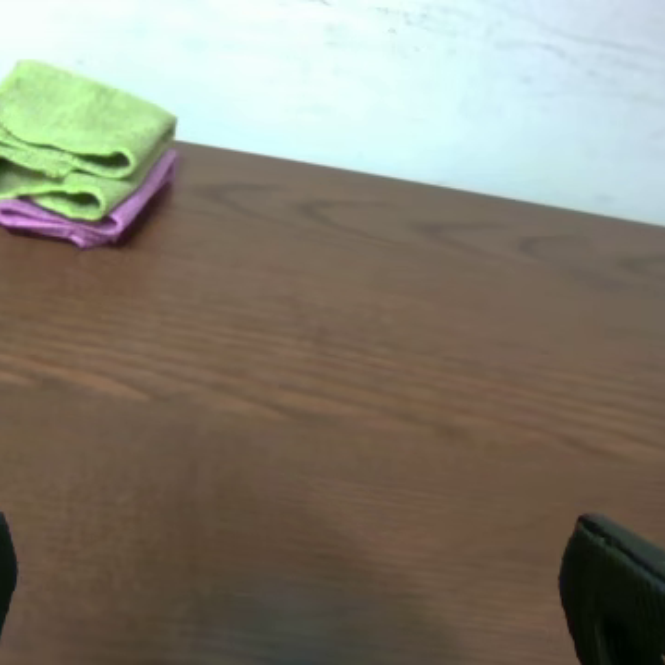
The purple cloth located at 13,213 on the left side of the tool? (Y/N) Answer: Y
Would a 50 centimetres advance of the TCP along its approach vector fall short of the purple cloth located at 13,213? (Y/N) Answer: N
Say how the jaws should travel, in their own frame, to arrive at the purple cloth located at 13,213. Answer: left 18.4 centimetres; down 3.4 centimetres; forward 32.9 centimetres
